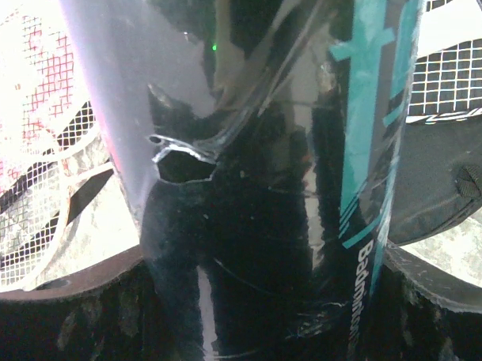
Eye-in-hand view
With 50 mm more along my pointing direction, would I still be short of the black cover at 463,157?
Yep
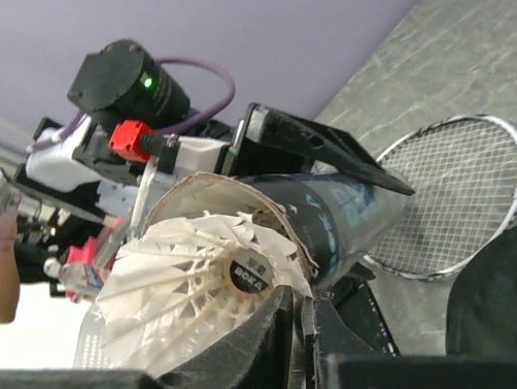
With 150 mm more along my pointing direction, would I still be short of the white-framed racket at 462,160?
Yep
